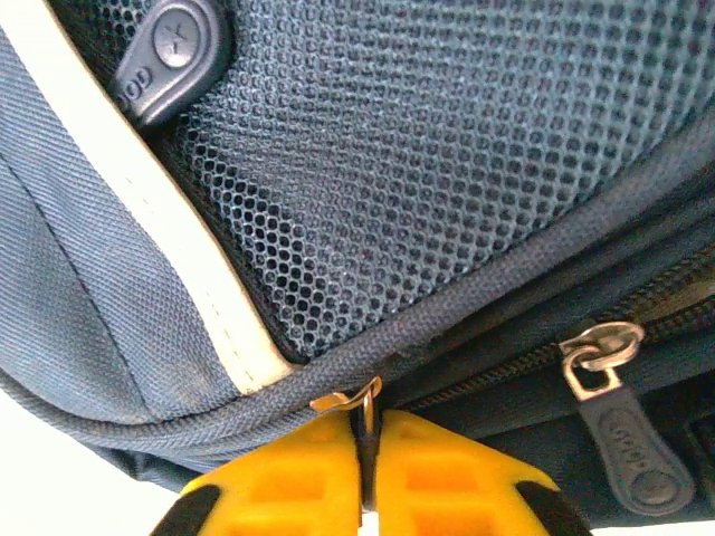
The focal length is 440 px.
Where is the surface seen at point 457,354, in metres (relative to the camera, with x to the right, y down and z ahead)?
(0.021, 0.019, 0.096)

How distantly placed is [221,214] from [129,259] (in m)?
0.026

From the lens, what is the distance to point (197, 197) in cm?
8.8

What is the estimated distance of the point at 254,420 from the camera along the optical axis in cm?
8.6

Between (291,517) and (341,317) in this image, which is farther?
(341,317)

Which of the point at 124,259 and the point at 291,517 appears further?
the point at 124,259

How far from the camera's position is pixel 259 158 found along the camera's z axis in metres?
0.085

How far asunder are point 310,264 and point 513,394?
5.8 cm

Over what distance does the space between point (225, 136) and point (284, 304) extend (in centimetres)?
3.5

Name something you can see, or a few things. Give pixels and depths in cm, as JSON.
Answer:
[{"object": "bag", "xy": [102, 314], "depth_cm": 9.9}]

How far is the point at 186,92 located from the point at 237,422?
6.5 cm

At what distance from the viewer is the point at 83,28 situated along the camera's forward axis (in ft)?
0.289

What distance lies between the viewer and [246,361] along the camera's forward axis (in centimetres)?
8.4

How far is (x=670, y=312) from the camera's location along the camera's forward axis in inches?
3.40

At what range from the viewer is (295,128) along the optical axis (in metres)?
0.082

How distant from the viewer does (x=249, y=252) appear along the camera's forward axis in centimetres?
8.5

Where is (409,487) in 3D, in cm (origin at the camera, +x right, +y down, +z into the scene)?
(0.7, 3.2, 6.2)
